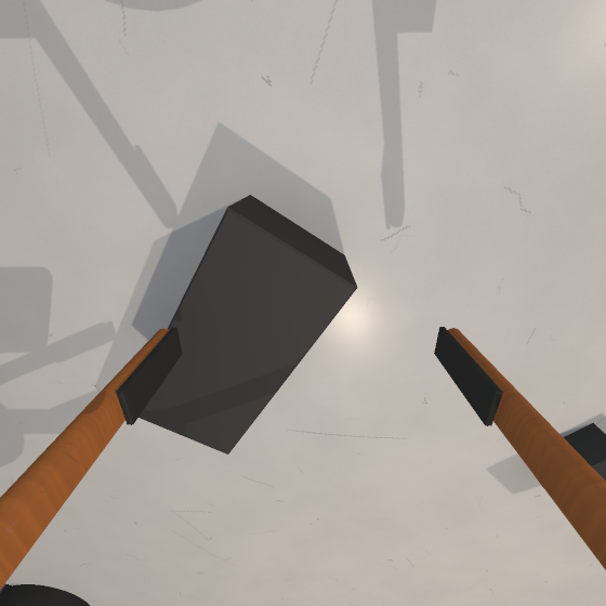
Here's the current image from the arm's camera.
Q: Depth to the box at pixel column 247, row 323, please. Roughly is fine.
A: 10 centimetres
Q: Depth to the point at column 97, row 20, please. Roughly is fine.
A: 10 centimetres
Q: Depth to the point at column 399, row 572, please. Roughly is fine.
A: 26 centimetres
Q: Depth to the point at column 248, row 396, please. Roughly is fine.
A: 12 centimetres
Q: Depth to the point at column 577, row 434, please. Roughly is fine.
A: 18 centimetres
Q: Depth to the point at column 25, row 301, please. Roughly is fine.
A: 15 centimetres
Q: Find the distance between the point at column 437, row 223 and the camera. Roughly is fine.
A: 13 centimetres
Q: Camera distance of the point at column 402, row 30? Roughly is fine.
A: 10 centimetres
